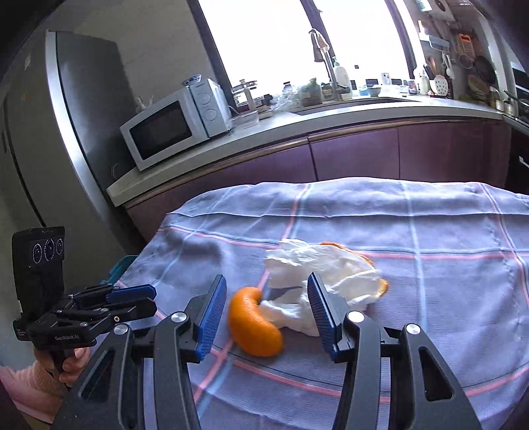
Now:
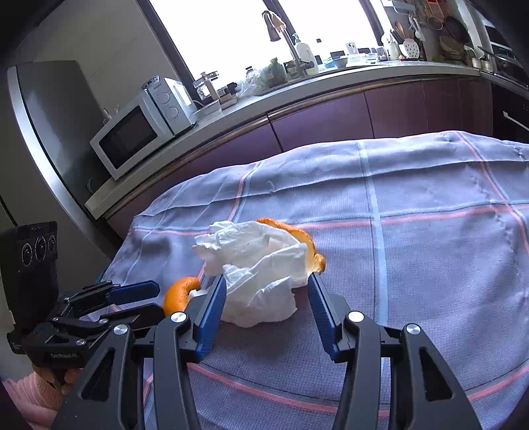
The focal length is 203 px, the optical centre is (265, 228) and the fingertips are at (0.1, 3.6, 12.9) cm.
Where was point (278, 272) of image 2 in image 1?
[354, 290]
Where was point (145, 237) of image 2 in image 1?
[188, 238]
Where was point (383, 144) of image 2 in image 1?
[422, 188]
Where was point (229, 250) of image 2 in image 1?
[308, 268]
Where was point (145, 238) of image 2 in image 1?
[187, 239]
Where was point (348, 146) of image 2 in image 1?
[393, 185]
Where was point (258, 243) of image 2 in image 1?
[335, 265]
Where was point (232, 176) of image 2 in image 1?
[285, 194]
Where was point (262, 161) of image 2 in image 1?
[312, 184]
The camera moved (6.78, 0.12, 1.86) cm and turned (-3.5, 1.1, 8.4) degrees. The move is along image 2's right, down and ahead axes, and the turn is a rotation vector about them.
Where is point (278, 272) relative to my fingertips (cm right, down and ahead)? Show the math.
Match in image 1: (354, 290)
Lens distortion: too large to triangulate
Depth by eye ≈ 12.8 cm
Right of the camera = (x - centre x) * depth / focal length = (278 - 265) * 12.8 / 203 = 0.8 cm
Down from the camera = (y - centre y) * depth / focal length = (272 - 228) * 12.8 / 203 = 2.8 cm
From the fingertips = (right, down, depth) - fingertips = (0.8, 2.8, 12.8) - (0.1, 3.6, 12.9) = (0.7, -0.8, -0.1) cm
Between the fingers? yes
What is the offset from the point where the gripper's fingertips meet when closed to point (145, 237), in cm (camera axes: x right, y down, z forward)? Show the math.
Match in image 1: (188, 238)
Lens distortion: too large to triangulate
Depth by eye ≈ 30.0 cm
Right of the camera ≈ -20.2 cm
Down from the camera ≈ 1.6 cm
From the fingertips = (right, down, depth) - fingertips = (-20.2, 1.6, 30.0) - (0.1, 3.6, 12.9) = (-20.3, -2.0, 17.1) cm
Between the fingers? no
